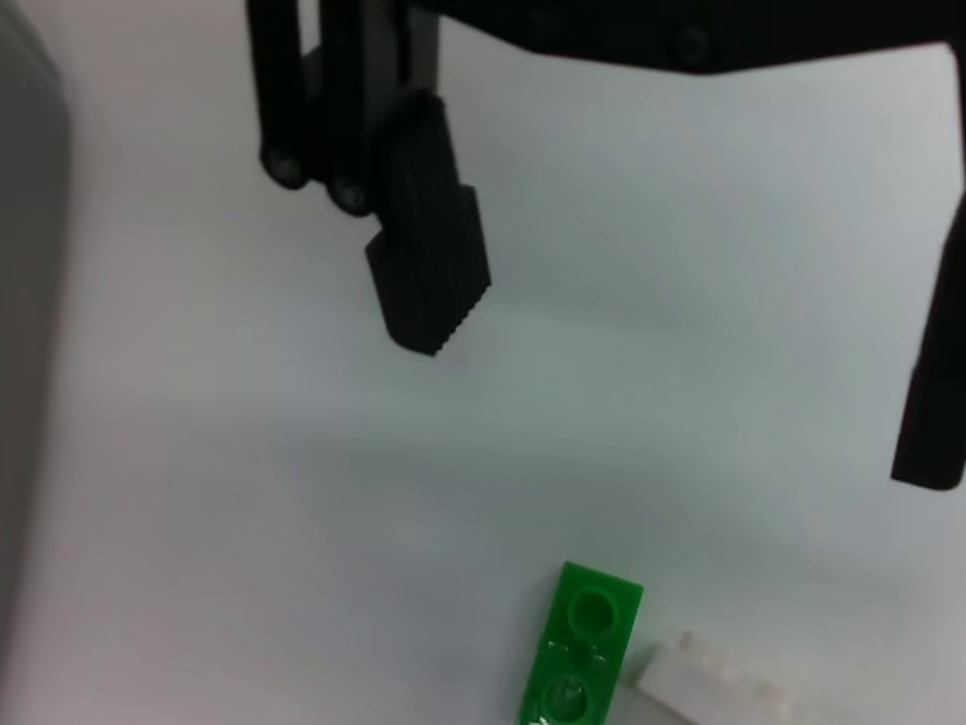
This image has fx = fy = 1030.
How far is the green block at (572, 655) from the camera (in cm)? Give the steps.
True size ≈ 1.5 cm
Endpoints: (540, 646), (619, 670)
Apparent size = sqrt((619 - 540)^2 + (670 - 646)^2) = 83 px
Distance from the camera = focal length * true size / apparent size = 1030 * 1.5 / 83 = 18.6 cm
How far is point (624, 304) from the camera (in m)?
0.207
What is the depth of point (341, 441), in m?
0.203
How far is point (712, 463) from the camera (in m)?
0.200
